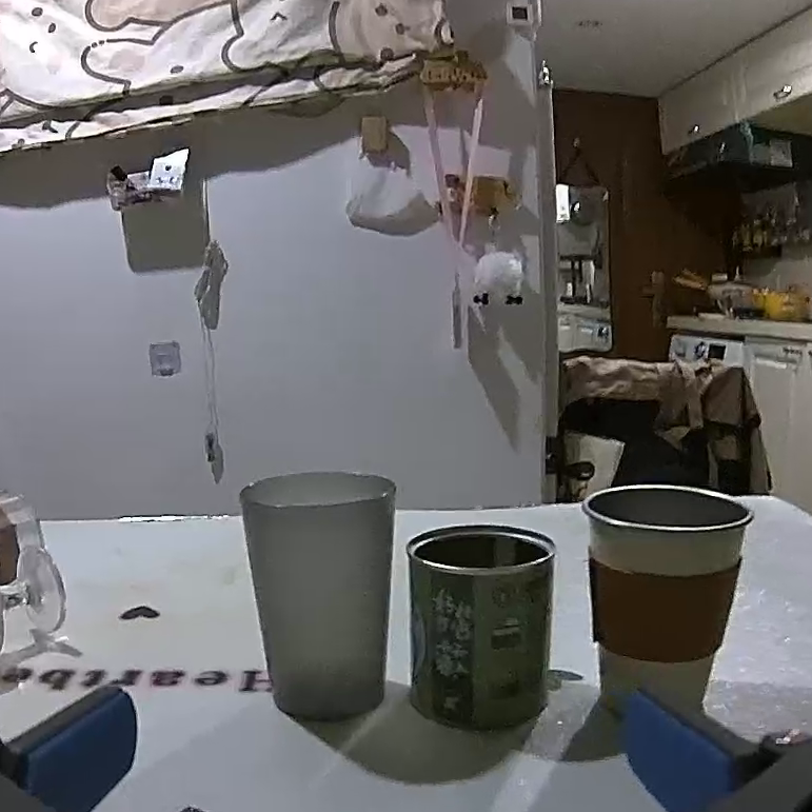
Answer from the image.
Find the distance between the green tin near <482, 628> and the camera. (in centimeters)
approx. 35.1 cm

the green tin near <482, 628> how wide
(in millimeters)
approx. 68 mm

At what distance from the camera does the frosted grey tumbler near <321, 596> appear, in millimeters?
approx. 362 mm

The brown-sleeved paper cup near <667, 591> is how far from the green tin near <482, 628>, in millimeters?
approx. 85 mm

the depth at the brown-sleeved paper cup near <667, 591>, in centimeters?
approx. 33.3 cm

